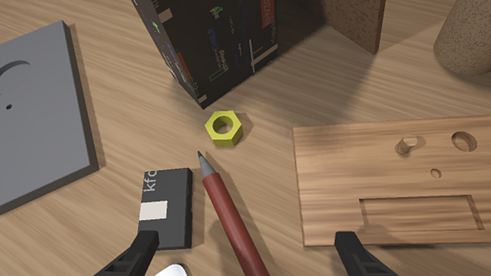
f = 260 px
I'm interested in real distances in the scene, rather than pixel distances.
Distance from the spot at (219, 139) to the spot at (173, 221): 6.7 cm
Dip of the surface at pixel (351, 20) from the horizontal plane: 69 deg
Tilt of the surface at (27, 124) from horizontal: 0 deg
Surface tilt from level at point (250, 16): 90 deg
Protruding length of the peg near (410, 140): 1.5 cm
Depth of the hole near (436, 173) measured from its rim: 0.3 cm
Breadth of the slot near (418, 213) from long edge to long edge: 2.1 cm
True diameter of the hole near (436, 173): 0.7 cm
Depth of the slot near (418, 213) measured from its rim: 0.6 cm
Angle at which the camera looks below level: 63 deg
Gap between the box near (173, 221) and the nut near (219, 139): 2.8 cm
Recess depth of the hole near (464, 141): 0.9 cm
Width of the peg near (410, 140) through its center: 0.8 cm
